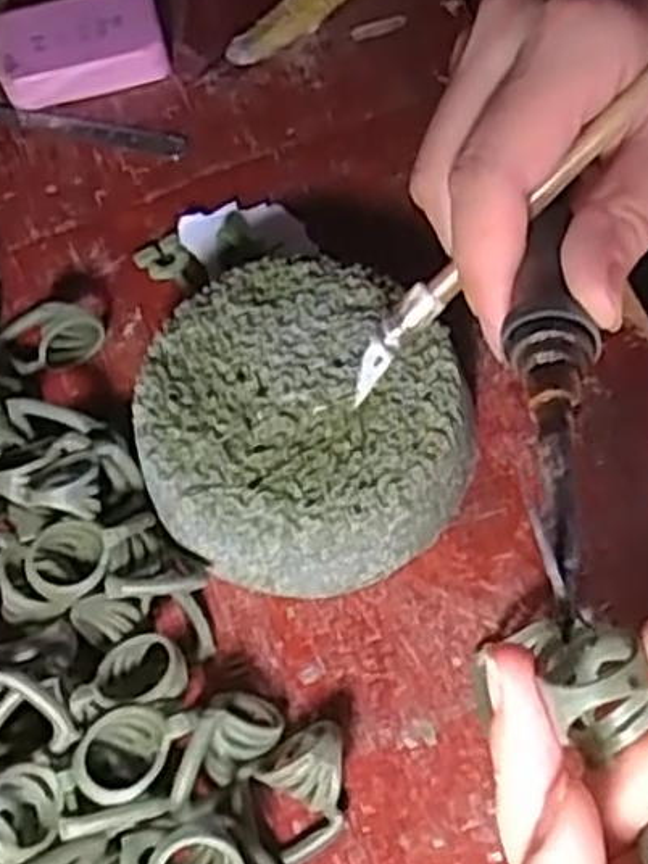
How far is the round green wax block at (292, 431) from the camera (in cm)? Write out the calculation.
Endpoints: (133, 427), (475, 427)
Real size ≈ 11.3 cm
Size in pixels = 475 − 133 = 342 px
Focal length ≈ 1020 px
Distance from the camera = focal length × real size / size in pixels = 1020 × 11.3 / 342 = 33.7 cm
